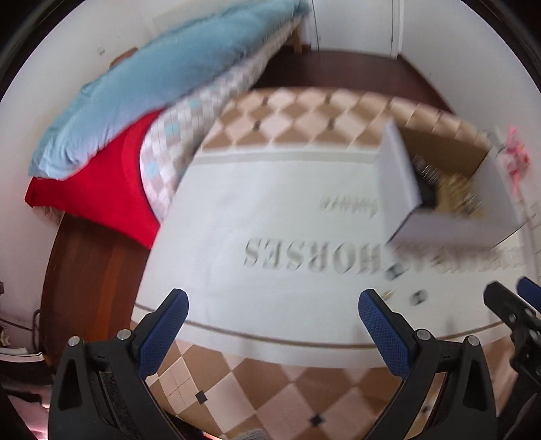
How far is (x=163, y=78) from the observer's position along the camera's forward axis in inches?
11.70

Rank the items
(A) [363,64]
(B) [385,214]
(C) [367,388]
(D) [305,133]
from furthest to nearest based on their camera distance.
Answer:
1. (A) [363,64]
2. (D) [305,133]
3. (B) [385,214]
4. (C) [367,388]

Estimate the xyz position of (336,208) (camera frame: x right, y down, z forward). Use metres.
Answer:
(0.073, -0.024, 0.227)

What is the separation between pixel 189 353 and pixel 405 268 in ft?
0.82

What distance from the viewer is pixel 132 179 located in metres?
0.32

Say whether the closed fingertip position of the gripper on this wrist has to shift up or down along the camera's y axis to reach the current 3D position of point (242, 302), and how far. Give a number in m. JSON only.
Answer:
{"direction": "down", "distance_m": 0.039}

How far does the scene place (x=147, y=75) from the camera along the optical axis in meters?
0.28

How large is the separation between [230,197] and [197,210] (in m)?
0.05

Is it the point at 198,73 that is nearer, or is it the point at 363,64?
the point at 198,73

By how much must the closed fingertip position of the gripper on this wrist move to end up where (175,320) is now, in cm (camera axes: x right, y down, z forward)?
(-4.7, 1.0, -4.3)

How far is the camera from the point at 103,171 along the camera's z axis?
0.33 meters

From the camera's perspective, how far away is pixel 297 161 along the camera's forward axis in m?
0.27

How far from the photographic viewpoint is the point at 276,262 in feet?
0.70

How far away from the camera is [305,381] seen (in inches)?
6.14

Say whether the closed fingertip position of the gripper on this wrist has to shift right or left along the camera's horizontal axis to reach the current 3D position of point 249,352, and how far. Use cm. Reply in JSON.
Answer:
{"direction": "left", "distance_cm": 2.2}

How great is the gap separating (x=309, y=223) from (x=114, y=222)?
24.24 inches

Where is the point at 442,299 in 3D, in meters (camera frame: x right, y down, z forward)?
(0.184, 0.075, 0.159)

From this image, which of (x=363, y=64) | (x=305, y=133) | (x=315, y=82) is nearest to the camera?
(x=305, y=133)

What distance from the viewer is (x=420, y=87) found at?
1036mm

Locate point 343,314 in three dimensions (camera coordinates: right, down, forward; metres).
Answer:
(0.068, 0.081, 0.178)

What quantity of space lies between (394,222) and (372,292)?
112 mm

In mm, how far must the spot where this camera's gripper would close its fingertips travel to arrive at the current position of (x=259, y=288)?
78

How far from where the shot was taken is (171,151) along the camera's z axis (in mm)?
324

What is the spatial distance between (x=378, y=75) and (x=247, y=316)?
1837 mm

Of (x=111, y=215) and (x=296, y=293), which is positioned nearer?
(x=296, y=293)

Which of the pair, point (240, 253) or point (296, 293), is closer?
point (296, 293)

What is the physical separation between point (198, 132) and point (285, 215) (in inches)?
10.91
